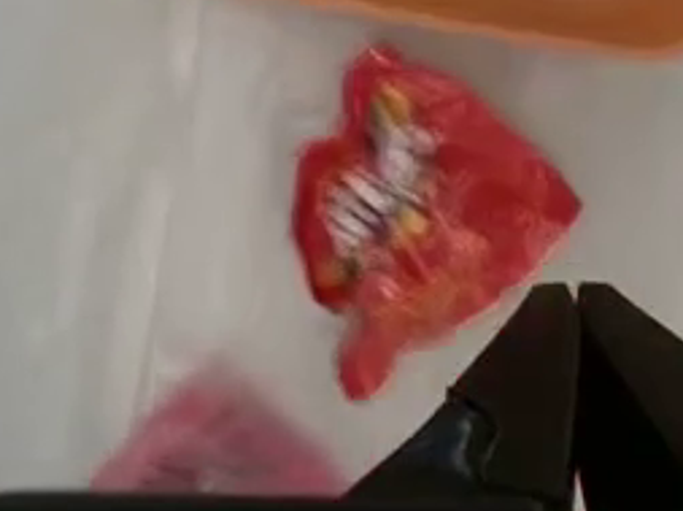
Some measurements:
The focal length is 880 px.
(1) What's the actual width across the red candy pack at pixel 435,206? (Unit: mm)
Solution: That'd be about 61 mm.
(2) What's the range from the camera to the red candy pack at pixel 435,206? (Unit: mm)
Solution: Estimated at 209 mm.
